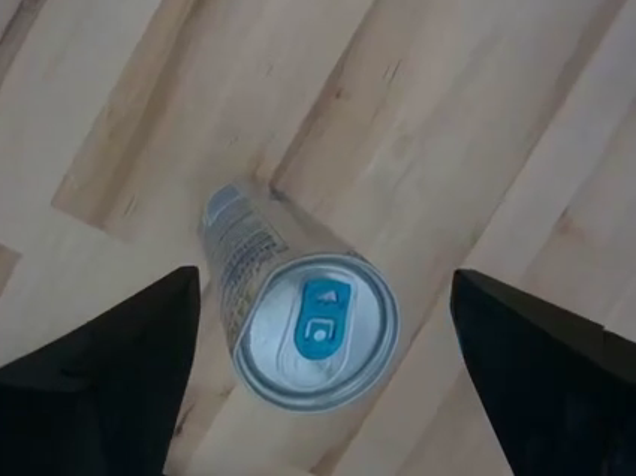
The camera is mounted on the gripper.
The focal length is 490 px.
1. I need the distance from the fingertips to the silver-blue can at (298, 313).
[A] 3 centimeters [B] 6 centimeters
[A]
